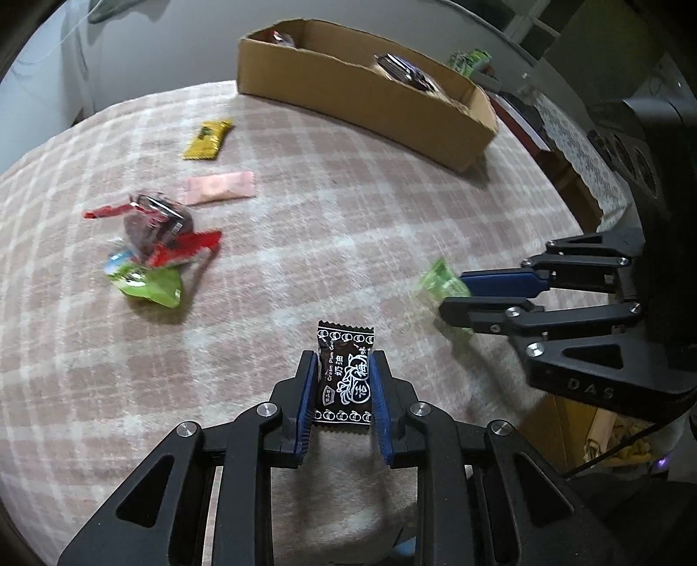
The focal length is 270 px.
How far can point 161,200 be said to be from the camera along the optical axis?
10.9 cm

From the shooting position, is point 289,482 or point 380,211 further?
point 380,211

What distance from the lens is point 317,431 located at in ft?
0.394

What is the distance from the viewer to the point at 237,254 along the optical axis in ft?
0.474

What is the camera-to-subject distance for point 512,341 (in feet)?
0.324

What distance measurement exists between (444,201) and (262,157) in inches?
6.03

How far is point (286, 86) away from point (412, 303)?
0.717ft

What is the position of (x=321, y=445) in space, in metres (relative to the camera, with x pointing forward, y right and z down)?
(0.118, -0.011, 0.078)

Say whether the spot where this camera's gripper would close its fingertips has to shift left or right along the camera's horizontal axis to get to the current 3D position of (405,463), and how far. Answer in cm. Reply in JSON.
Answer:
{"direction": "right", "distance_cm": 1.9}

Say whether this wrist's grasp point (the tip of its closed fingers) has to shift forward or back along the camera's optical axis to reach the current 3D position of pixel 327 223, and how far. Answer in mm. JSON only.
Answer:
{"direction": "forward", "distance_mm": 39}

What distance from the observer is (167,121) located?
16.8 cm

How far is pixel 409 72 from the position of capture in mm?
188

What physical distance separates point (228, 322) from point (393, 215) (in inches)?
5.21

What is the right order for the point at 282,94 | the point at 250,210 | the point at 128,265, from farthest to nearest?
the point at 282,94 > the point at 250,210 > the point at 128,265

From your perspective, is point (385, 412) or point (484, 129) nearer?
point (385, 412)

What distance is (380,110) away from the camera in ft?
0.642

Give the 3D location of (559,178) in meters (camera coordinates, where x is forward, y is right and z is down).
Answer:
(1.015, 1.180, -0.608)

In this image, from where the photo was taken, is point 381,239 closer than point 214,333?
No

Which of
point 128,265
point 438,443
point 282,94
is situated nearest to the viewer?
point 438,443

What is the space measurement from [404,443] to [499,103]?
3.493ft

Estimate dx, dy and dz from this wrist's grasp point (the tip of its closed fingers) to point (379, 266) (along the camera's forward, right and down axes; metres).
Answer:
(0.035, 0.023, -0.049)

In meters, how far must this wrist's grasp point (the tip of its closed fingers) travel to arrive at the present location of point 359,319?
0.027

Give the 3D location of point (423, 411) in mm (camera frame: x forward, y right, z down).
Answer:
(76, 25, 39)

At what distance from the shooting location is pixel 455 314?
140 mm

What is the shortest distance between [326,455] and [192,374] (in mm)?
78

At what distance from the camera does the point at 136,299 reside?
0.379 ft

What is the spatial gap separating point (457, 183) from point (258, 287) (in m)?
0.207
